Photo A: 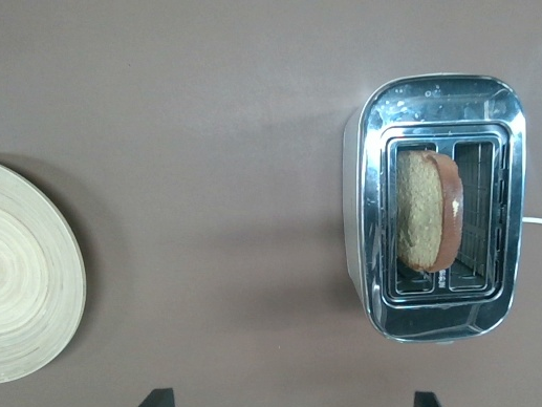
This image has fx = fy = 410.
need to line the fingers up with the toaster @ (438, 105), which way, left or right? right
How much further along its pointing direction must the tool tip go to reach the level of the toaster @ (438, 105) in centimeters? 20.7
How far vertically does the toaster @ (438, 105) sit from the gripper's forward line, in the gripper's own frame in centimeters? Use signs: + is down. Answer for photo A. -16.5
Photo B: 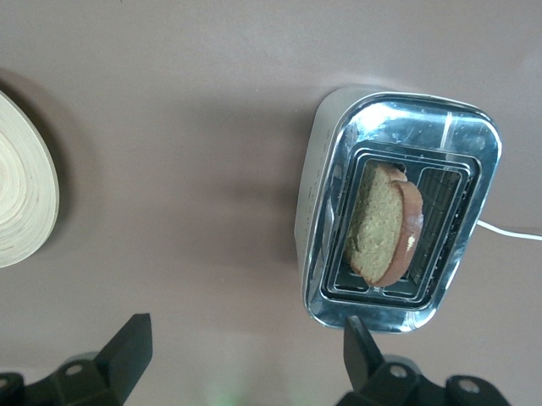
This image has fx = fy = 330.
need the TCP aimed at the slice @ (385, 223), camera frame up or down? up
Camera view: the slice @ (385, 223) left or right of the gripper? right
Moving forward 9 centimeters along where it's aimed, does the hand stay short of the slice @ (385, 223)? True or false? true
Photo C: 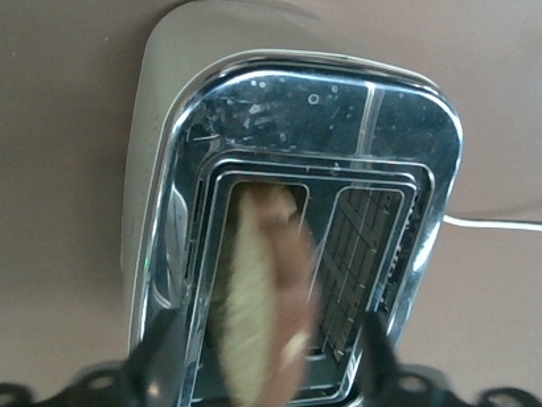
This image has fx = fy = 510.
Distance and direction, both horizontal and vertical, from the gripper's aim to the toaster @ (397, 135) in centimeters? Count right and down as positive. [5.3, -5.8]
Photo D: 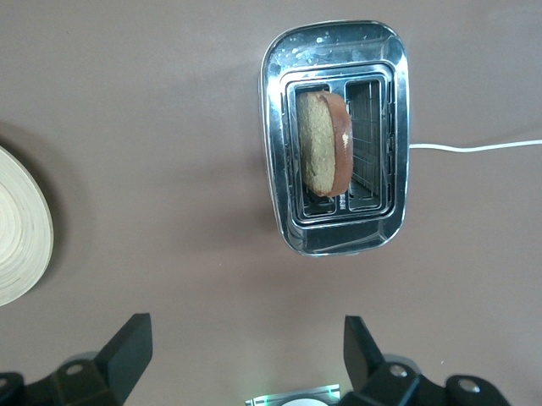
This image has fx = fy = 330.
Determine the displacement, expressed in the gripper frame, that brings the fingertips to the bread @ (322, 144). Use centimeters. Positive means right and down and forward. [6.1, -10.0, 17.5]
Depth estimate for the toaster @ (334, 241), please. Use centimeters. 37.9
